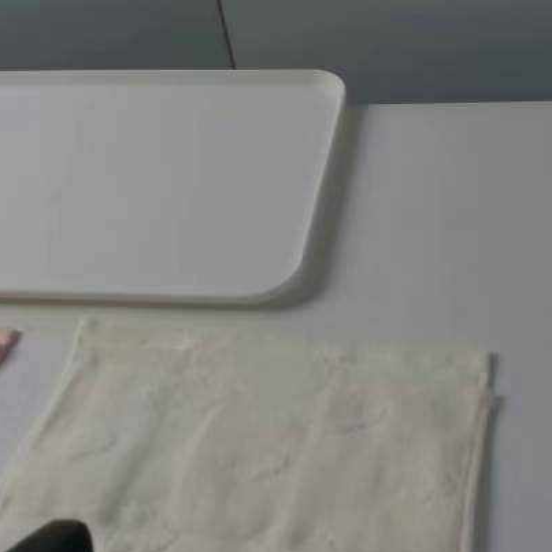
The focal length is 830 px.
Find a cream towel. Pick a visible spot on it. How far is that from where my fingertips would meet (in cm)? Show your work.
Where the fingertips would meet: pixel (410, 540), depth ≈ 12.0 cm
Cream towel: pixel (267, 480), depth ≈ 42.2 cm
Ahead = object depth - fingertip depth = 42.2 - 12.0 = 30.2 cm
Right of the fingertips ≈ -6.6 cm
Down from the fingertips ≈ 4.5 cm
Distance = √(ahead² + right² + down²) = √(30.2² + (-6.6)² + 4.5²) = 31.2 cm
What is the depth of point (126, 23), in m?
0.688
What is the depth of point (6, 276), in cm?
52.4
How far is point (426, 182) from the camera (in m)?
0.561
